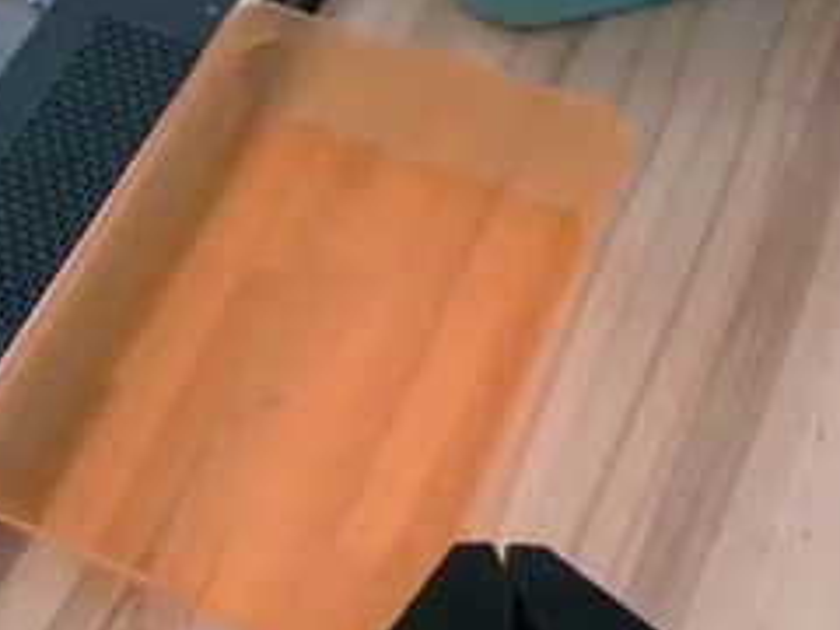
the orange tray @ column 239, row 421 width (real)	19.2 cm
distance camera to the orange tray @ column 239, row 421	48.9 cm
